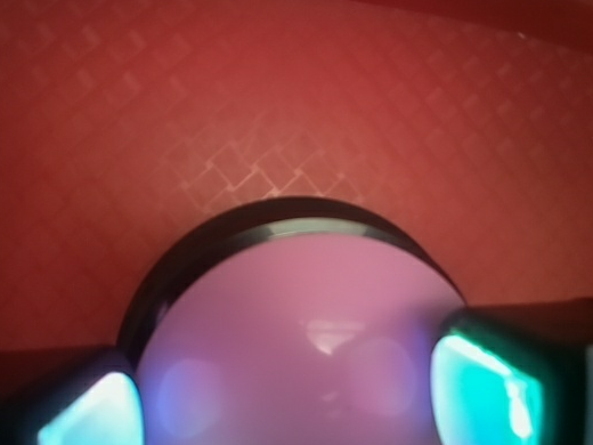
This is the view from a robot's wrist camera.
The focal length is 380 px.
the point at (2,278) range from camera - 9.0cm
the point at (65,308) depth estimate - 9.3cm
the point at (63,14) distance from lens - 9.2cm
